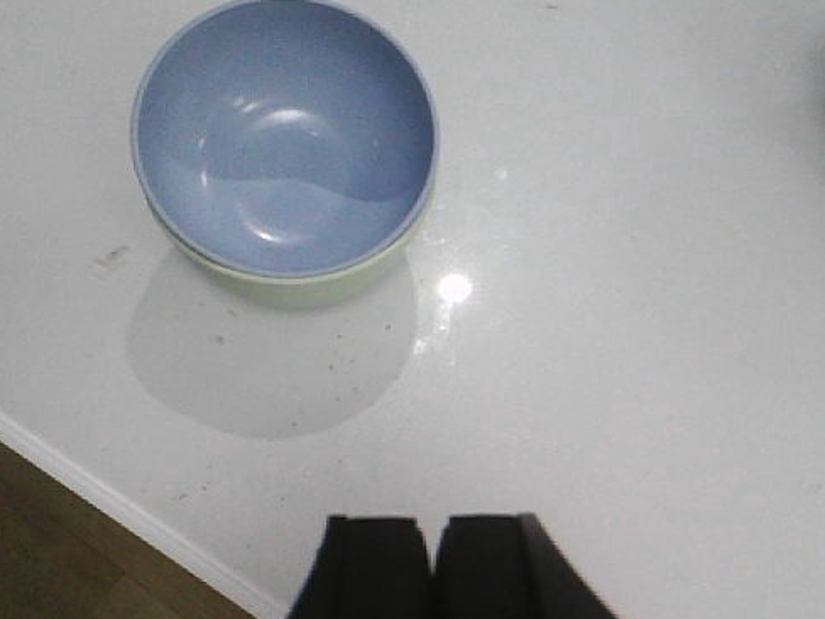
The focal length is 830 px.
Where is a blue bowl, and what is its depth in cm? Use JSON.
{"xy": [284, 136], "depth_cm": 42.2}
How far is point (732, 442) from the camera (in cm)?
39.9
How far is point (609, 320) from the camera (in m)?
0.427
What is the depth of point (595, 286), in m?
0.435
